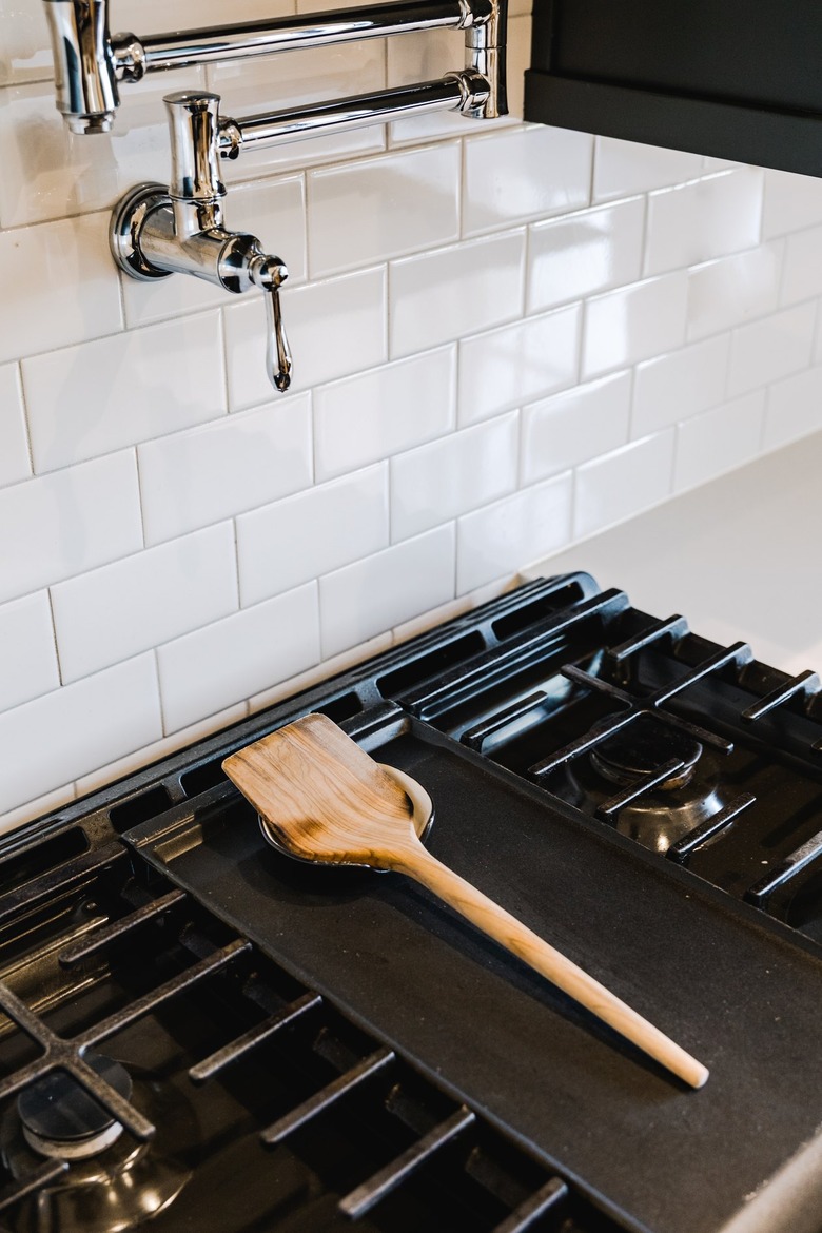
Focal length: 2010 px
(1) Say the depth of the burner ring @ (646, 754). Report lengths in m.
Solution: Maybe 1.327 meters.
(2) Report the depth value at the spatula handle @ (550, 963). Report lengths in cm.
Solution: Depth: 109.3 centimeters.
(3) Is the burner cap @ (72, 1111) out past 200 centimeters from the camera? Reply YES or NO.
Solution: NO
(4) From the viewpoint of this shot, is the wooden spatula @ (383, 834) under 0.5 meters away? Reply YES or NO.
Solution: NO
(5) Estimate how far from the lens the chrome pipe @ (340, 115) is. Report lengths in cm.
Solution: Close to 117.2 centimeters.
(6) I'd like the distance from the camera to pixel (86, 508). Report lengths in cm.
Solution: Roughly 122.5 centimeters from the viewpoint.
